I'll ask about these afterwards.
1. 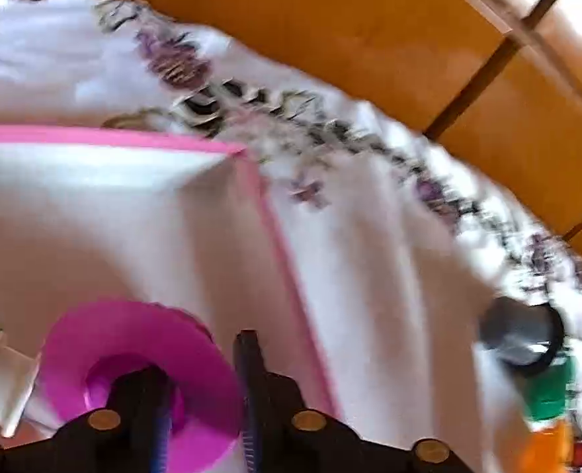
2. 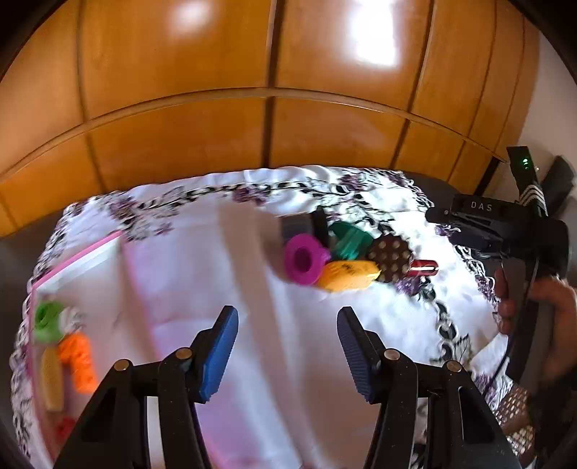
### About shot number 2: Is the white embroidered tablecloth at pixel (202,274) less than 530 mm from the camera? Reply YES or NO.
YES.

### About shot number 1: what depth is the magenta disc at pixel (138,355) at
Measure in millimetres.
It's about 90 mm away.

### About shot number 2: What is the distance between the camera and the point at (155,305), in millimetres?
About 198 mm.

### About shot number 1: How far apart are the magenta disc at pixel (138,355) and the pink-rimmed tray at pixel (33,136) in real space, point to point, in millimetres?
The distance is about 99 mm.

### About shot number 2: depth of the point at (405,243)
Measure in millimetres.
I'd say 241 mm.

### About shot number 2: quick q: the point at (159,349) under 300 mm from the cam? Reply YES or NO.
YES.

